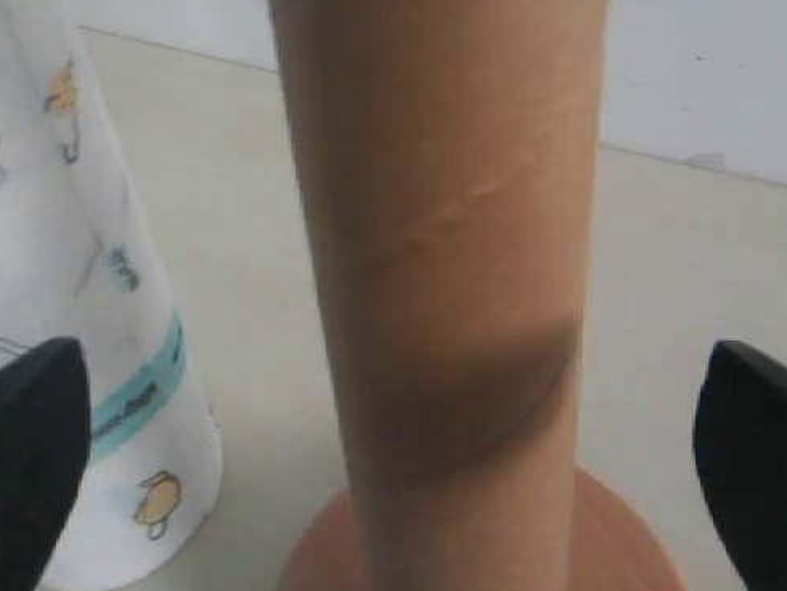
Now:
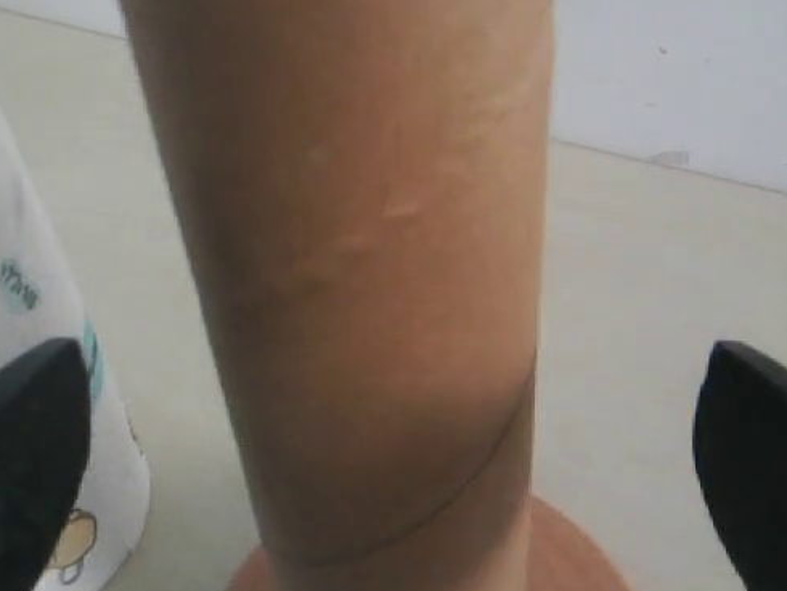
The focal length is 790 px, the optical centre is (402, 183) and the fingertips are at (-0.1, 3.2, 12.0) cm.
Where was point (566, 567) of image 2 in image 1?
[605, 527]
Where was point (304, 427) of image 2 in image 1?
[393, 367]
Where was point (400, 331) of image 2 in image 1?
[478, 287]
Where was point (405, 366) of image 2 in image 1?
[480, 316]
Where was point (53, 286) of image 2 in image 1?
[149, 274]
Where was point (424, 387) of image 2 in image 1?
[494, 334]
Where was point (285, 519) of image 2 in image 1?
[370, 450]
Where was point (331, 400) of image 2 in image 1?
[417, 344]
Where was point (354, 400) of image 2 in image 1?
[435, 344]
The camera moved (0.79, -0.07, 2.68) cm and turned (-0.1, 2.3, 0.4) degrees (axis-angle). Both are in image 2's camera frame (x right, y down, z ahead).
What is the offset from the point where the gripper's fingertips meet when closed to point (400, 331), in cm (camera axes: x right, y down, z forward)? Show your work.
Same point in image 1: (478, 287)
Lens distortion: small
Corrected for the turn = (478, 287) rotated by (0.1, -2.3, -0.4) degrees = (447, 285)
Disparity in x = 447 - 400 = 47 px
Pixels from centre = 447 - 402 = 45 px
Depth = (focal length · move right - pixels from centre · move ahead) / disparity = (790 · 0.79 - 45 · 2.68) / 47 = (624.1 - 120.6) / 47 = 503.5 / 47 = 10.7 cm
Right of the camera = (x - centre x) · depth / focal length = (400 - 402) · 10.7 / 790 = 0.0 cm
Down from the camera = (y - centre y) · depth / focal length = (331 - 183) · 10.7 / 790 = 2.0 cm
Offset = (right, down, depth) - fingertips = (0.0, 2.0, 10.7) - (-0.1, 3.2, 12.0) = (0.1, -1.2, -1.3) cm
If I closed now, would that point be between the fingertips? maybe
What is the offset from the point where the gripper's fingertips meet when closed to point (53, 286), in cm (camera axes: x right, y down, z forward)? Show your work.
Same point in image 1: (149, 274)
Lens distortion: small
Corrected for the turn = (149, 274) rotated by (0.1, -2.3, -0.4) degrees = (114, 276)
Disparity in x = 114 - 53 = 61 px
Pixels from centre = 114 - 402 = -288 px
Depth = (focal length · move right - pixels from centre · move ahead) / disparity = (790 · 0.79 - (-288) · 2.68) / 61 = (624.1 - (-771.84)) / 61 = 1395.94 / 61 = 22.9 cm
Right of the camera = (x - centre x) · depth / focal length = (53 - 402) · 22.9 / 790 = -10.1 cm
Down from the camera = (y - centre y) · depth / focal length = (286 - 183) · 22.9 / 790 = 3.0 cm
Offset = (right, down, depth) - fingertips = (-10.1, 3.0, 22.9) - (-0.1, 3.2, 12.0) = (-10.0, -0.2, 10.9) cm
If I closed now, would that point be between the fingertips? no
